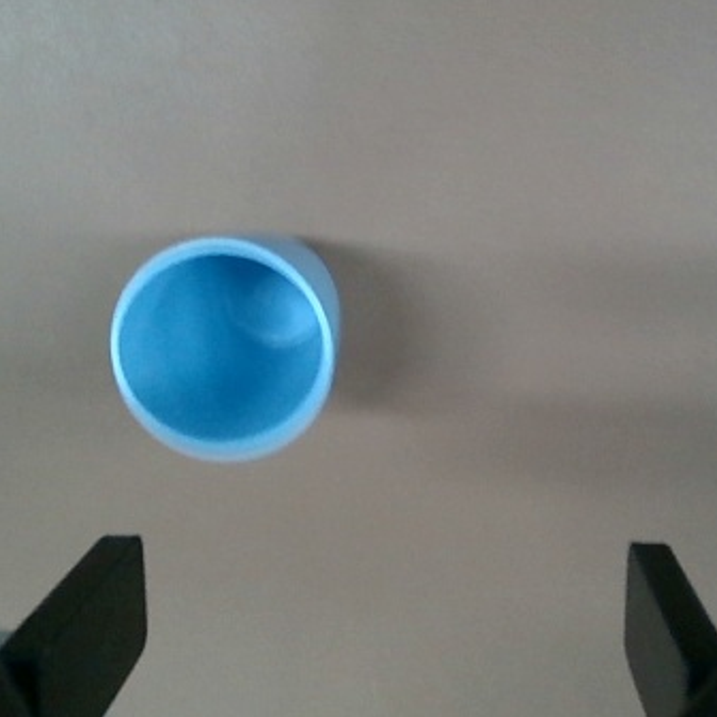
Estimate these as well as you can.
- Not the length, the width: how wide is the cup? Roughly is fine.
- 0.08 meters.
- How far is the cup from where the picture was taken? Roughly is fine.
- 0.37 meters.
